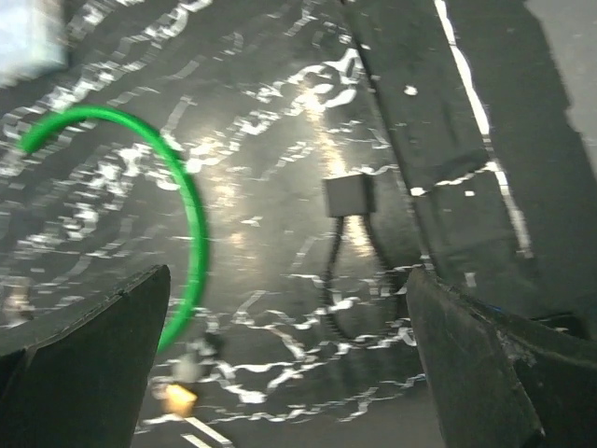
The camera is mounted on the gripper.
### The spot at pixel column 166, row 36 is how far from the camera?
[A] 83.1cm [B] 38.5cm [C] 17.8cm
B

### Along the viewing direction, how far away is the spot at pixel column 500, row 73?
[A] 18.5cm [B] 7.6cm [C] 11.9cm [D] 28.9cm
D

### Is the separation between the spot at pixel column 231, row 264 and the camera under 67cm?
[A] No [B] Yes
B

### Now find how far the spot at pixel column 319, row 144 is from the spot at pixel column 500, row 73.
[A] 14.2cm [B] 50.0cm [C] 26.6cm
A

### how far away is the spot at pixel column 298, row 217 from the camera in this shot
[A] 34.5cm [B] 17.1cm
A

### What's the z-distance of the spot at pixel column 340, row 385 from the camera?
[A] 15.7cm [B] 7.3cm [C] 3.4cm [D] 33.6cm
D

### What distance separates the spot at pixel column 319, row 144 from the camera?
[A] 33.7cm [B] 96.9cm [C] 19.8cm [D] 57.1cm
A

